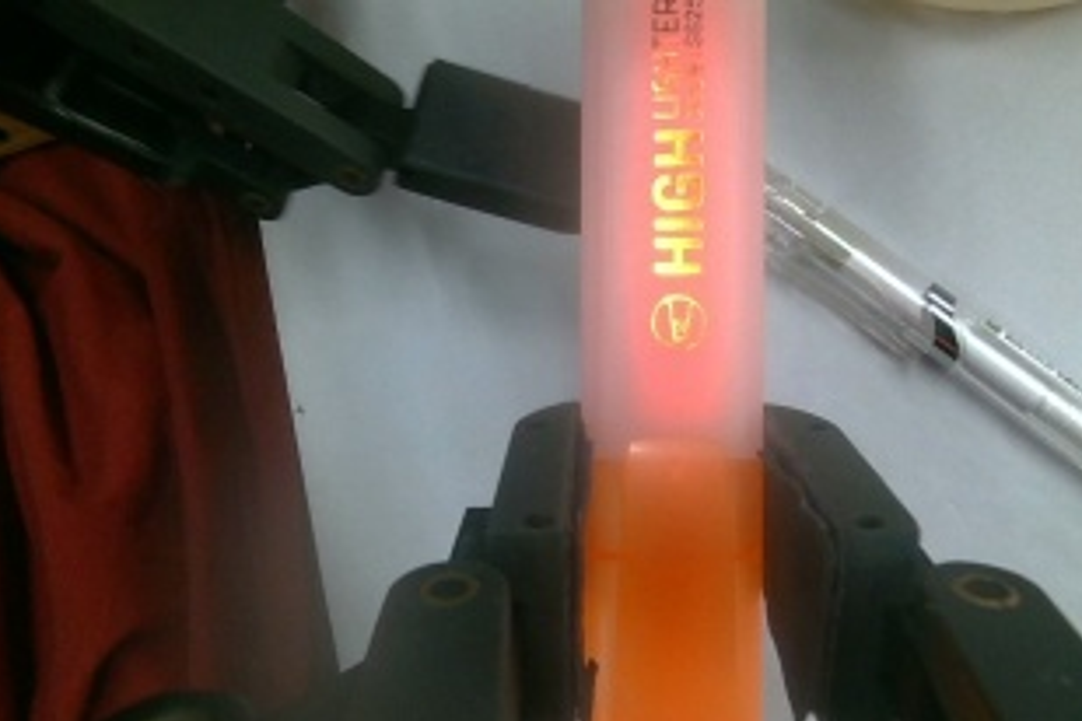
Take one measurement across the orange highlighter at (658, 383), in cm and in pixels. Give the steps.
Actual span ~ 1.9 cm
Edge pixels: (586, 383), (761, 383)
Span in pixels = 761 - 586 = 175 px
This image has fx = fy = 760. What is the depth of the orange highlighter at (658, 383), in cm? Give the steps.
Distance from the camera = focal length * actual span / span in pixels = 760 * 1.9 / 175 = 8.3 cm
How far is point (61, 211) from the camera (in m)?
0.277
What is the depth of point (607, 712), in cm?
7.8
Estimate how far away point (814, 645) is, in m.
0.073
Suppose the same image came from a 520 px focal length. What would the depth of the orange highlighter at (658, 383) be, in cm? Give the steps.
Distance from the camera = focal length * actual span / span in pixels = 520 * 1.9 / 175 = 5.6 cm
